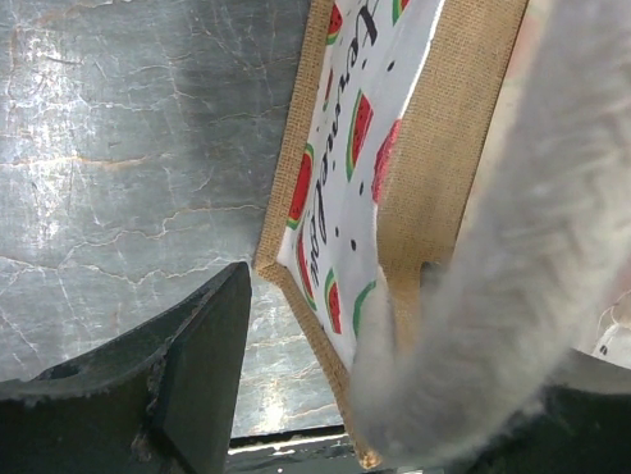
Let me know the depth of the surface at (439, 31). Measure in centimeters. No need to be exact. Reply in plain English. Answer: The camera is separated from the surface at (439, 31) by 27 centimeters.
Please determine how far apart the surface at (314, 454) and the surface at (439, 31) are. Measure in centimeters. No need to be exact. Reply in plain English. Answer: The actual distance between the surface at (314, 454) and the surface at (439, 31) is close to 29 centimeters.
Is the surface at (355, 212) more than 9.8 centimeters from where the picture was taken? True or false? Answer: true
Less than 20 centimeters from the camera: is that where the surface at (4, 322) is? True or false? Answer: false
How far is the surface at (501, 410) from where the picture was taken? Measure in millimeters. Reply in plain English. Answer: Looking through the camera, the surface at (501, 410) is about 78 millimeters away.
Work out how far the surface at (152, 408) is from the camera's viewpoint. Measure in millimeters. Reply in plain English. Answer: Seen from the camera, the surface at (152, 408) lies at a depth of 74 millimeters.
